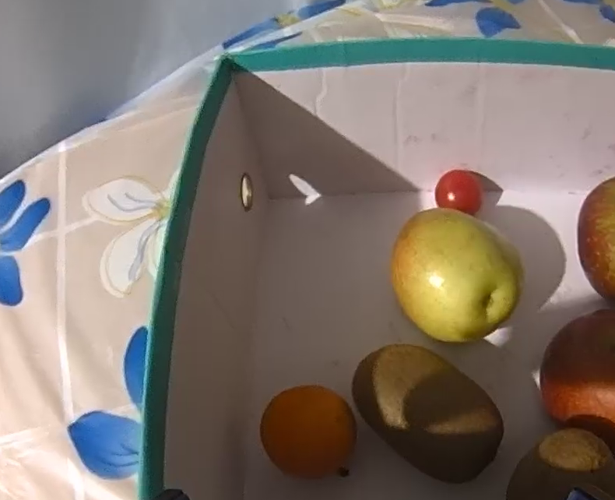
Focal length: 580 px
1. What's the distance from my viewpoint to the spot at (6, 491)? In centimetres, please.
27.2
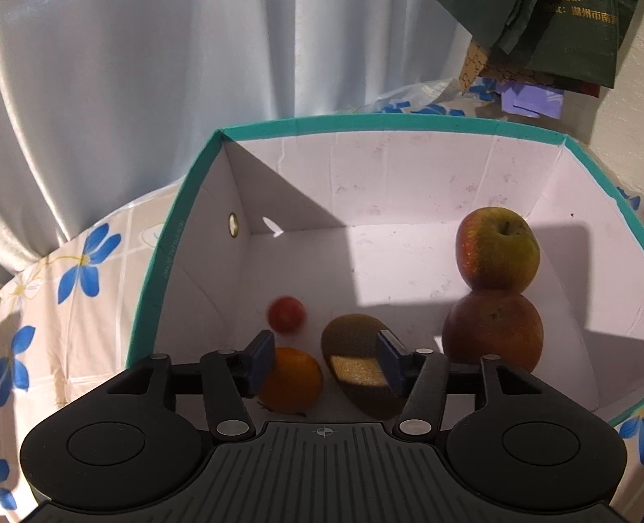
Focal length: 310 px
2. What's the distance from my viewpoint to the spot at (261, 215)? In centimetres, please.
26.0
